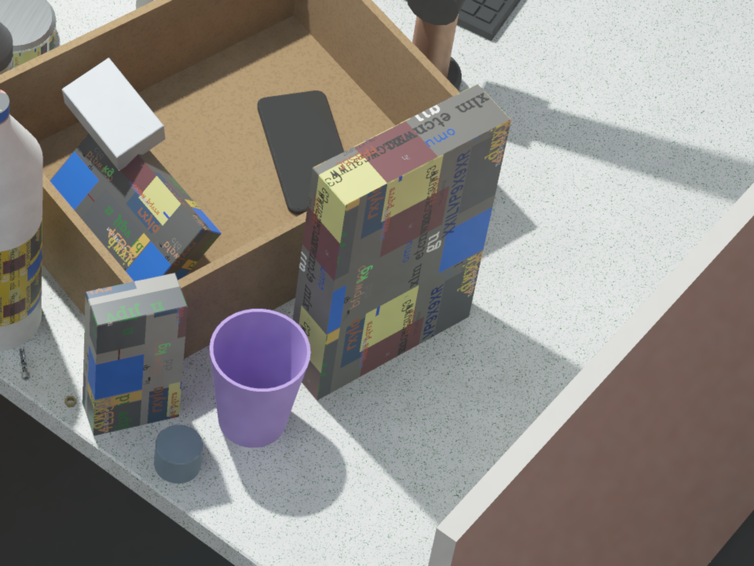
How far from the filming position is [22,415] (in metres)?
3.391

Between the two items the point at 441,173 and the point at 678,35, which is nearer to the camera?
the point at 441,173

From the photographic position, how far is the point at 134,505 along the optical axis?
10.933 feet

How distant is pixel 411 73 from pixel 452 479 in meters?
0.421

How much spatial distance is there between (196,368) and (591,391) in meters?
0.453

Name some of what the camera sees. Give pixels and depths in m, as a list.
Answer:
- box (136, 211): 2.667 m
- cylinder (178, 453): 2.549 m

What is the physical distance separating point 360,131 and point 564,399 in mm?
571

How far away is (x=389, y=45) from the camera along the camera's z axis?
2.778 m

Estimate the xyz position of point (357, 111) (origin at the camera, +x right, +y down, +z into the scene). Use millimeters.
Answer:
(-19, -174, 2851)

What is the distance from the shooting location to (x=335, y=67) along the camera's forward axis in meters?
2.883

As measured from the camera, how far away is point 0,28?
269.8 cm

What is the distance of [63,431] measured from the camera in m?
2.609

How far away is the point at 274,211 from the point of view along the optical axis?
9.069 feet

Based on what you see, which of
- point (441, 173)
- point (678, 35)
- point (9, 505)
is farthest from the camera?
point (9, 505)

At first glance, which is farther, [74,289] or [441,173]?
[74,289]

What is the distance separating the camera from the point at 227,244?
273.5 centimetres

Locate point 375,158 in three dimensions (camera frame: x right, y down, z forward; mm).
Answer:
(-2, -108, 2436)

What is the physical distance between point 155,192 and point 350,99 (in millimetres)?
289
